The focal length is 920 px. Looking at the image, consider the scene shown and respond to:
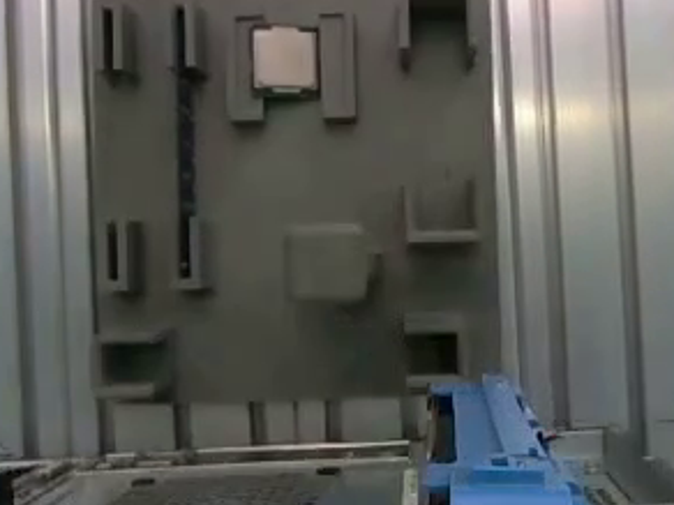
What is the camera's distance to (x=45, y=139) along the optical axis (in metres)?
0.503

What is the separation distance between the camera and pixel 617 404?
47.2 centimetres

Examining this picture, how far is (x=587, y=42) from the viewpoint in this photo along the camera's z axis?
0.477m

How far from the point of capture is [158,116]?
48.8 cm

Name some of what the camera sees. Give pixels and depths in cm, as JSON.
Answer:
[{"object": "small square chip", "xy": [280, 58], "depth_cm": 47.3}]

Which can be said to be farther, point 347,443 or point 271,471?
point 347,443

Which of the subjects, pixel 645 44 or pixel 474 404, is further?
pixel 645 44

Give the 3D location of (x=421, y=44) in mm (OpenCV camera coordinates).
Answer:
(44, -108, 475)

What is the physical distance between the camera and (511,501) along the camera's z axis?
136 mm

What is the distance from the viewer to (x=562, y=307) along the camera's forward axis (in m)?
0.476

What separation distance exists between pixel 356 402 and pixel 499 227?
11.9 cm

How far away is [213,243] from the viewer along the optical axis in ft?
1.586

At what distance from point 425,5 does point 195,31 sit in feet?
0.382

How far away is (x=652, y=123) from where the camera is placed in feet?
1.549

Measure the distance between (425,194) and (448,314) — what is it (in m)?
0.064

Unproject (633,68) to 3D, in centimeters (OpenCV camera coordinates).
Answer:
(15.8, -9.9, 47.4)

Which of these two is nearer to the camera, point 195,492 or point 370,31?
point 195,492

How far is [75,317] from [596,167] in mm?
287
